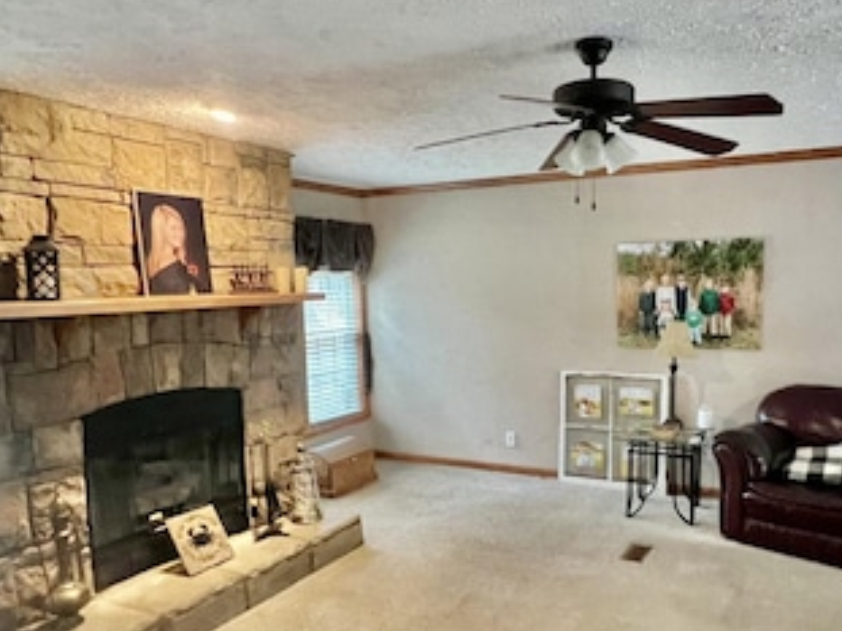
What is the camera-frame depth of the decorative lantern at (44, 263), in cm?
287.7
